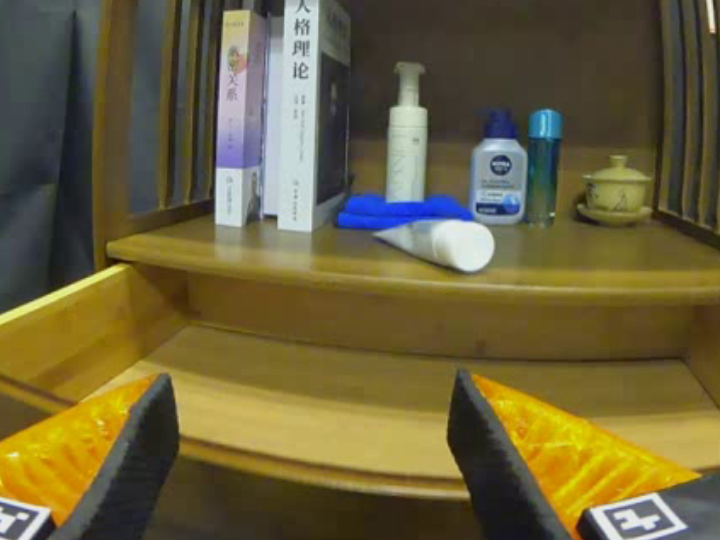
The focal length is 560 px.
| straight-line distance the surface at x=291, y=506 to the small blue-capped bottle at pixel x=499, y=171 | 47 centimeters. |
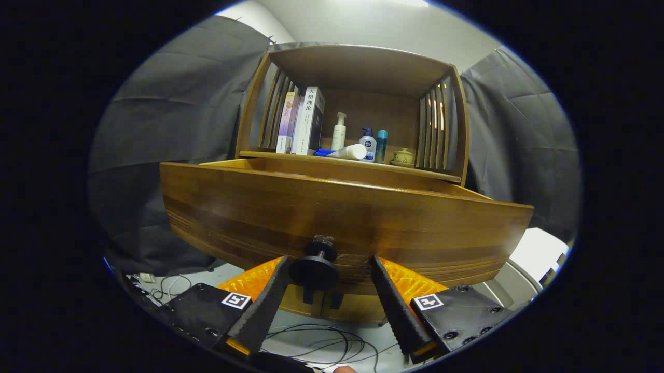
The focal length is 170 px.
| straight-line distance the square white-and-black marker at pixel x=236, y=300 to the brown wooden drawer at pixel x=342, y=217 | 10 centimeters. |
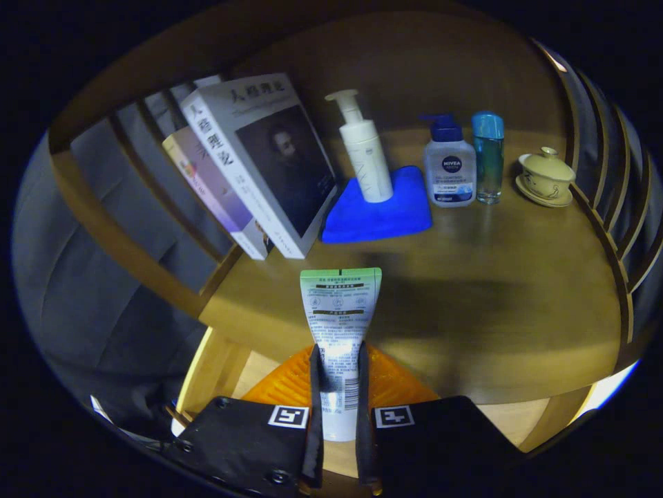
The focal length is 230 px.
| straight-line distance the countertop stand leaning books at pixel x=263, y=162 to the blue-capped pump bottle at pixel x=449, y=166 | 20 centimeters. |
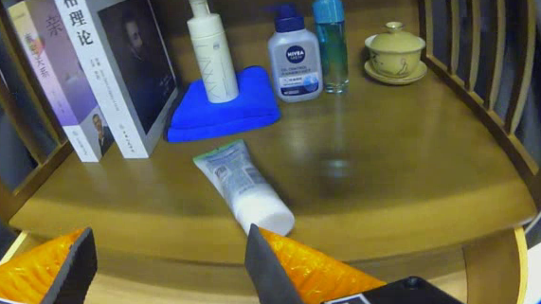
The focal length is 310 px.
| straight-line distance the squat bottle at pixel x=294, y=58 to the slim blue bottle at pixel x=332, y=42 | 5 centimeters. |
